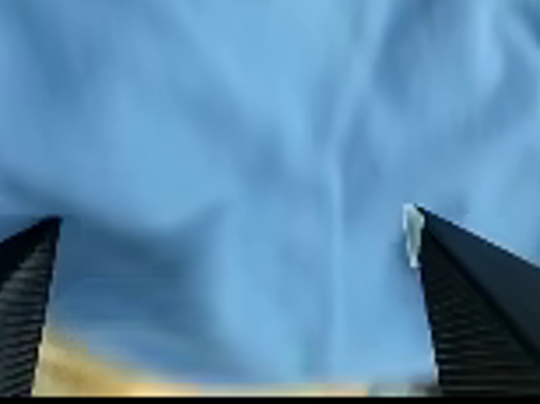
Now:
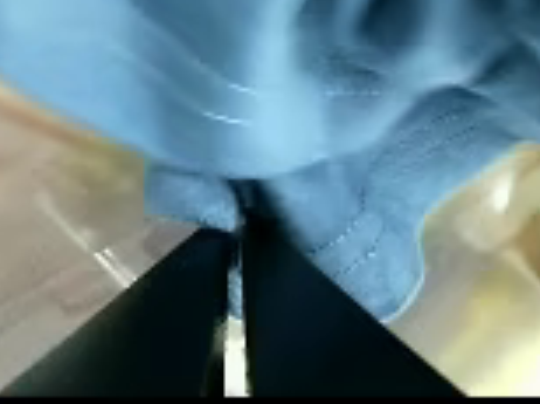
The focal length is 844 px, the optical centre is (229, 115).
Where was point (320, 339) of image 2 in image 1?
on the gripper
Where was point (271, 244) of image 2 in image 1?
on the gripper
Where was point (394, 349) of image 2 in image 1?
on the gripper
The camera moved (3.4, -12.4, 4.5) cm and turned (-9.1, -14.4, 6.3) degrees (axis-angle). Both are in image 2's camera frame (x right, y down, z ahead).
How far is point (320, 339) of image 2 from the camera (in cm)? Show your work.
In image 1: it moves with the camera, so can't triangulate
Estimated depth ≈ 10.9 cm
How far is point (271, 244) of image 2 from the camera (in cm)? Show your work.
In image 1: it moves with the camera, so can't triangulate
Estimated depth ≈ 14.7 cm
